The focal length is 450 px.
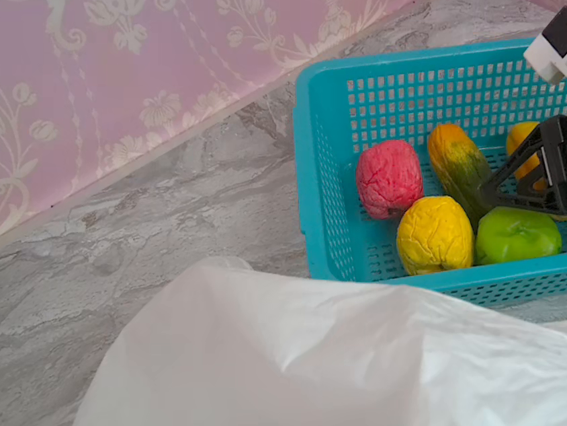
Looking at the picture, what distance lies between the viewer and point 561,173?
11.61 inches

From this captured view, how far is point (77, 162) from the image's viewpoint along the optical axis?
57.7 centimetres

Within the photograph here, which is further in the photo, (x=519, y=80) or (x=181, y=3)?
(x=181, y=3)

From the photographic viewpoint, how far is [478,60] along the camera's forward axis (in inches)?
17.59

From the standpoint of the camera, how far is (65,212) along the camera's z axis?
0.553 m

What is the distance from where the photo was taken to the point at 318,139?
427 mm

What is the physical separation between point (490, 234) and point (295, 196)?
8.68 inches

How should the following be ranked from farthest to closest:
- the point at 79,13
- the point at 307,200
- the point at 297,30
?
the point at 297,30 → the point at 79,13 → the point at 307,200

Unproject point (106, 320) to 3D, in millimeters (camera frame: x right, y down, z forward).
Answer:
(-155, 93, 454)

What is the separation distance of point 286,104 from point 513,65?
0.935 feet

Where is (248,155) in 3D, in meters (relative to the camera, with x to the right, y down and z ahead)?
(-0.034, -0.061, 0.561)

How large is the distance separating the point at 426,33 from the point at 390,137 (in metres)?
0.261

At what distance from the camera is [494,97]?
46.9 centimetres

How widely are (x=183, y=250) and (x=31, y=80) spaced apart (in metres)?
0.207

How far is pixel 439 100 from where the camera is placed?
0.474 meters

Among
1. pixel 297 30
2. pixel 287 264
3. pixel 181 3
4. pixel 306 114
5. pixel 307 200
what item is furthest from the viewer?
pixel 297 30

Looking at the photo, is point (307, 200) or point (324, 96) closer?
point (307, 200)

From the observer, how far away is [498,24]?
0.655 m

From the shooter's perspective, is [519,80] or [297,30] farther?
[297,30]

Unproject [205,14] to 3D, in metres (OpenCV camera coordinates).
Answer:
(-0.081, -0.212, 0.570)

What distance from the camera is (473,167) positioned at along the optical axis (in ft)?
1.406

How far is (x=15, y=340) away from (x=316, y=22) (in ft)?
1.642

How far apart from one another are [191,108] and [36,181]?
184 millimetres
